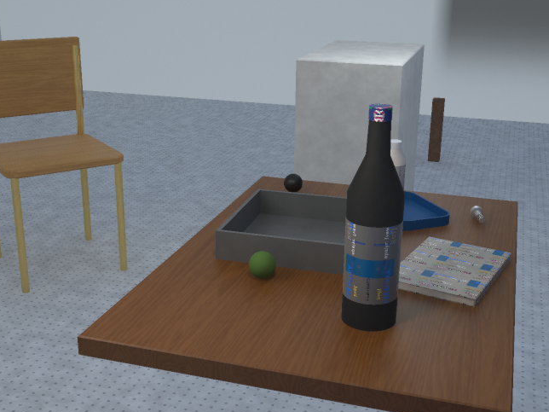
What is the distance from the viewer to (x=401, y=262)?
1.232m

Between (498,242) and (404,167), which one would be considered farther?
(404,167)

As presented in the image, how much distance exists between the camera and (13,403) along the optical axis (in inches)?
82.29

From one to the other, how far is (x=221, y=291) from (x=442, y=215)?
525 millimetres

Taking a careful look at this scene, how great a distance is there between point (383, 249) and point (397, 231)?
3.1 centimetres

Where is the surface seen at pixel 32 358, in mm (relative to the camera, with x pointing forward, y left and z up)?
(2316, 736, -465)

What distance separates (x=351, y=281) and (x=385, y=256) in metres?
0.060

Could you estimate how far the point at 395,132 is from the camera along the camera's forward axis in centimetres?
265.0

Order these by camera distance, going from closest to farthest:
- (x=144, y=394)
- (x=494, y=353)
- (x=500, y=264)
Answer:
1. (x=494, y=353)
2. (x=500, y=264)
3. (x=144, y=394)

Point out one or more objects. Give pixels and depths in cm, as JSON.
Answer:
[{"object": "book", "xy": [451, 270], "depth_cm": 120.2}, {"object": "bottle", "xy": [373, 232], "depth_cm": 98.9}, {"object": "ball", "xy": [293, 182], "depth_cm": 159.2}, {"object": "bin", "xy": [286, 223], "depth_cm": 142.8}]

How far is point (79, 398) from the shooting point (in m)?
2.115

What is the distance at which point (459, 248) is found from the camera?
1.291 metres

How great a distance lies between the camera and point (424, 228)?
55.76 inches

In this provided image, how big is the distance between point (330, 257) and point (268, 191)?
0.289 m

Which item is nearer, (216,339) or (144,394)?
(216,339)

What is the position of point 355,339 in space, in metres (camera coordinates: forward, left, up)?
(1.014, -0.107, -0.177)

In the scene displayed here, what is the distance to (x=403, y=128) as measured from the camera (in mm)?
2779

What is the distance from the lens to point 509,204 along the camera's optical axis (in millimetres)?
1559
